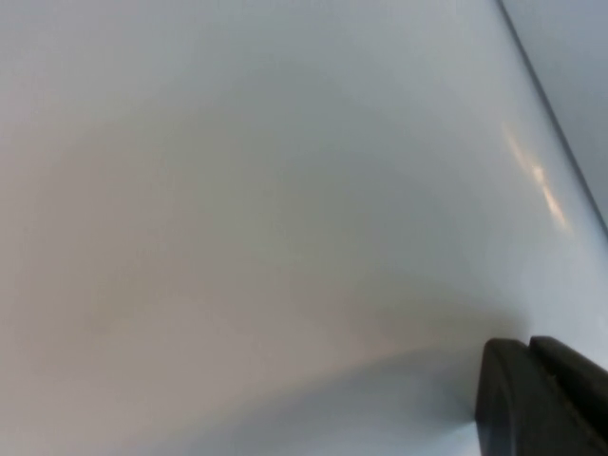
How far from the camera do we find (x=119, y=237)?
11.4cm

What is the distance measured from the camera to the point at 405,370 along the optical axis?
0.394 feet

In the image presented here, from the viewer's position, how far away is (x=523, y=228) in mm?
127

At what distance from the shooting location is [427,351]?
0.121 m

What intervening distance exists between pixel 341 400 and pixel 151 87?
75 mm

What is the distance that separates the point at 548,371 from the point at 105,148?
0.091 metres

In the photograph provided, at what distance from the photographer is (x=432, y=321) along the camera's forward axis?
12.2 cm

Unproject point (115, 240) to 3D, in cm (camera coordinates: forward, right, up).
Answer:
(11.4, -3.7, -0.1)

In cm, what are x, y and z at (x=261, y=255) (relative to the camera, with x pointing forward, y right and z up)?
(11.8, -0.8, -0.4)

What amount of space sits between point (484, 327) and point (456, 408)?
0.018 m

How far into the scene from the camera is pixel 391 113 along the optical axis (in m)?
0.124

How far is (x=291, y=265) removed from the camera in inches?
4.65

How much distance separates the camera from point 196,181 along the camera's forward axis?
11.7 cm

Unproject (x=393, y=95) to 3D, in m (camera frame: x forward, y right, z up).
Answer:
(0.124, 0.020, 0.030)

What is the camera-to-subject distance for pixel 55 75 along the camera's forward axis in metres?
0.114

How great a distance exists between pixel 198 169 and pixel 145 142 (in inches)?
0.46

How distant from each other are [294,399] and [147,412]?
29mm

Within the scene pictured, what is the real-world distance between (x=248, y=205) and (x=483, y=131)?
0.179 ft
